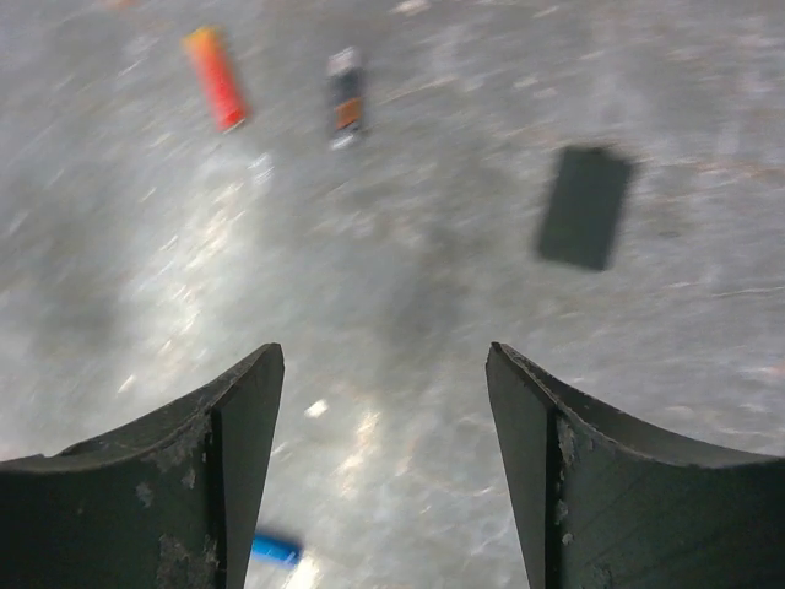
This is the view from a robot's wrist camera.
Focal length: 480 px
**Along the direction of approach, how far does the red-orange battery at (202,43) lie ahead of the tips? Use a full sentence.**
The approach depth from the fingertips to the red-orange battery at (202,43) is about 0.144 m.

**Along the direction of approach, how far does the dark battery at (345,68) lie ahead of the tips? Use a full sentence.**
The approach depth from the fingertips to the dark battery at (345,68) is about 0.143 m.

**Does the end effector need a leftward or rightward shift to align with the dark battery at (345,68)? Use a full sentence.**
To reach the dark battery at (345,68), the hand has to go left.

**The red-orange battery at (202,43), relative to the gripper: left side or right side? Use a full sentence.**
To grasp the red-orange battery at (202,43), the jaws have to slide left.

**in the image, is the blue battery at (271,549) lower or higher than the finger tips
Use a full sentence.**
The blue battery at (271,549) is lower in the image.

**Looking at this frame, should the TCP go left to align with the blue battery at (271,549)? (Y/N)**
Y

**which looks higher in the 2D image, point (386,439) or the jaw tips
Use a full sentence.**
In the 2D image, the jaw tips appear higher than point (386,439).

